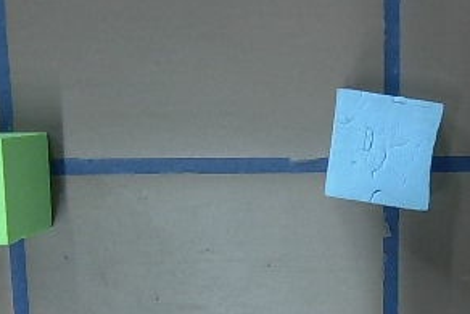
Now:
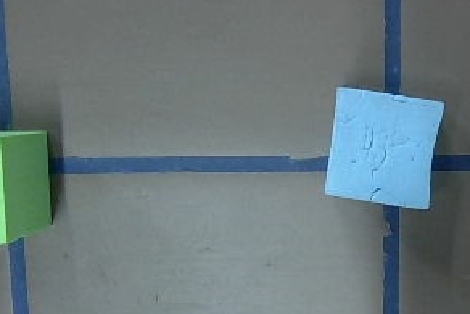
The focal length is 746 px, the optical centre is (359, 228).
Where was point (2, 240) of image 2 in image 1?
[3, 241]
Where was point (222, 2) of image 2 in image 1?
[222, 4]
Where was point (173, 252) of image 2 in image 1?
[173, 253]
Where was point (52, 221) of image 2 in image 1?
[52, 222]
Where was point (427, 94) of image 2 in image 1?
[426, 95]
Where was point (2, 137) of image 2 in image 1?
[3, 139]
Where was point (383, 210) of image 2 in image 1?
[383, 211]
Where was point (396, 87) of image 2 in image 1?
[396, 89]
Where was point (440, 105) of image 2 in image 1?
[439, 107]
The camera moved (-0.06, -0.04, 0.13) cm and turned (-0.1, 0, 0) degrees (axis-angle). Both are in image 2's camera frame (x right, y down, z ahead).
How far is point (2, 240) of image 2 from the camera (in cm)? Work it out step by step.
In image 1: (3, 241)
Lens distortion: small
Corrected for the turn = (3, 241) rotated by (0.1, 0, 0) degrees = (3, 240)
Disparity in x = 3 - 2 = 1 px, too small to triangulate
Depth: about 41.7 cm
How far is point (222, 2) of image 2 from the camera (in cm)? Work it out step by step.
In image 1: (222, 4)
Lens distortion: small
Corrected for the turn = (222, 4) rotated by (0.1, 0, 0) degrees = (222, 3)
Disparity in y = 3 - 2 = 1 px, too small to triangulate
Depth: about 45.4 cm
